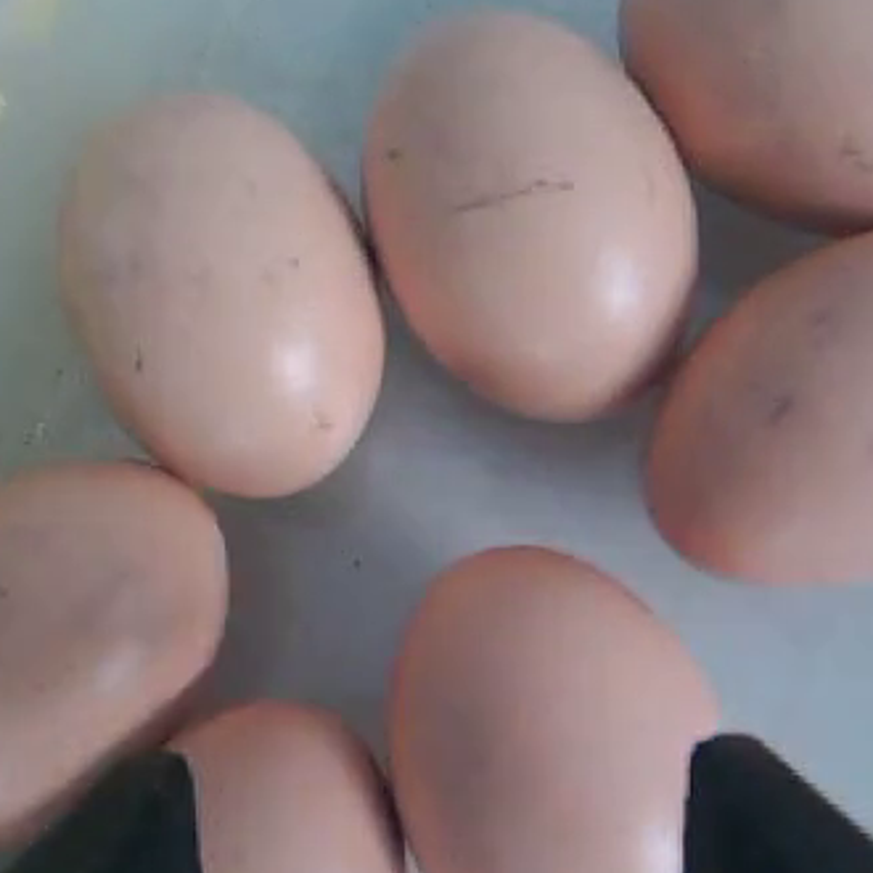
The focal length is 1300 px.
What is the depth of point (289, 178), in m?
0.18
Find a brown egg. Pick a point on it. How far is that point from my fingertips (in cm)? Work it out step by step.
Where the fingertips would meet: at (439, 844), depth ≈ 12.0 cm
Brown egg: at (527, 191), depth ≈ 16.5 cm
Forward = object depth - fingertip depth = 16.5 - 12.0 = 4.5 cm
Right of the fingertips ≈ 1.2 cm
Down from the fingertips ≈ -7.0 cm
Straight-line distance = √(forward² + right² + down²) = √(4.5² + 1.2² + (-7.0)²) = 8.4 cm
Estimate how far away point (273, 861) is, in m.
0.16
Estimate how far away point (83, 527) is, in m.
0.17
